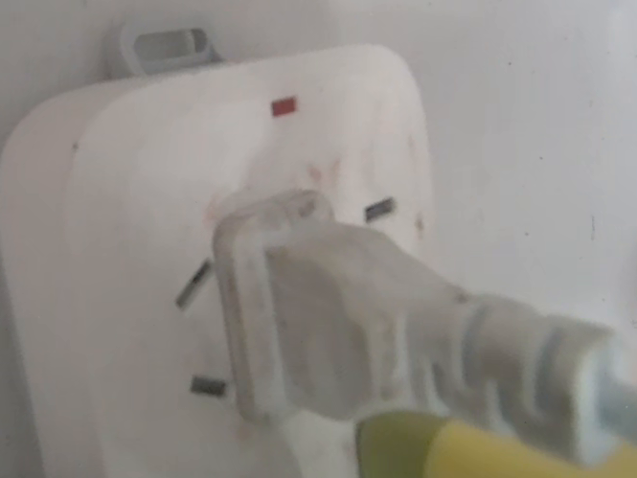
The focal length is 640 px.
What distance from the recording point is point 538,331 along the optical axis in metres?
0.084

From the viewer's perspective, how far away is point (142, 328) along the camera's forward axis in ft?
0.286

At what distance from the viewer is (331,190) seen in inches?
4.43

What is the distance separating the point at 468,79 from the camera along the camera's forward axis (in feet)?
0.710

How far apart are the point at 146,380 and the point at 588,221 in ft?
0.846

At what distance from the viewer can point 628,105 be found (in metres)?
0.348

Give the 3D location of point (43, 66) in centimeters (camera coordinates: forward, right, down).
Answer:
(9.5, -4.3, -2.6)

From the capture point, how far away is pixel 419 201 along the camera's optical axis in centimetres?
13.0

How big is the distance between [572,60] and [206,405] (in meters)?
0.240

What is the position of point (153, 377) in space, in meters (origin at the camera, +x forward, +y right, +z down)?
(0.089, -0.023, 0.018)

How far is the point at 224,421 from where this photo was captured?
0.098 metres

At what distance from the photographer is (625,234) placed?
0.349 meters

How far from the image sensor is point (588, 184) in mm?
310

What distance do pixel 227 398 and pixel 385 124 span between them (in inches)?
2.07

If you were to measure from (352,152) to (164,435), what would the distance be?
0.053 meters

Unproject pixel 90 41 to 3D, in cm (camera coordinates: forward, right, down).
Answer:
(10.1, -3.8, -3.1)
